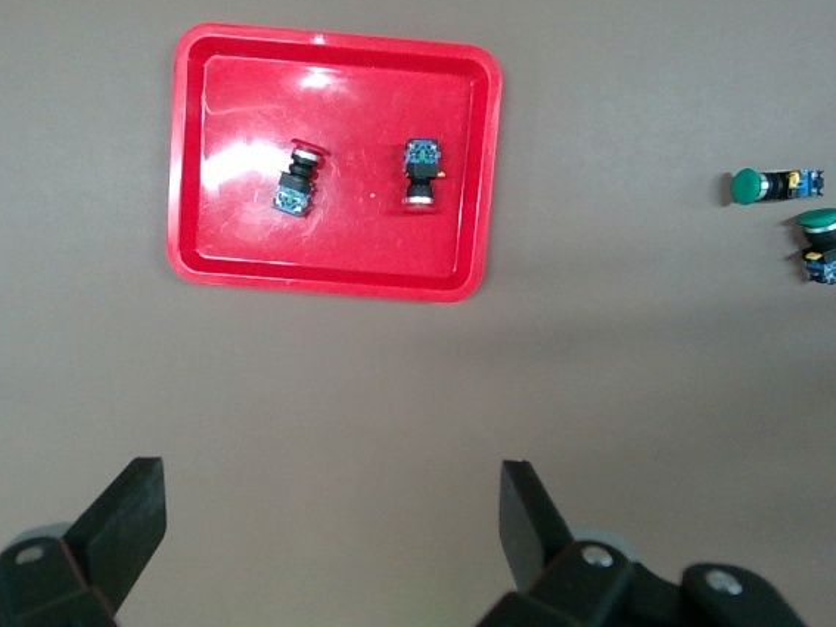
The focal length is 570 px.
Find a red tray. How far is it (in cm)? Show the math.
Position in the image: (254, 87)
Opposite edges: (172, 150), (491, 177)
Size in pixels = sqrt((491 - 172)**2 + (177 - 150)**2) = 320 px
Real size ~ 33.1 cm
Distance = focal length * real size / size in pixels = 570 * 33.1 / 320 = 59.0 cm
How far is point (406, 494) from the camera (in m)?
0.665
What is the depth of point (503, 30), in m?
0.605
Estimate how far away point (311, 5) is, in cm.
59.6
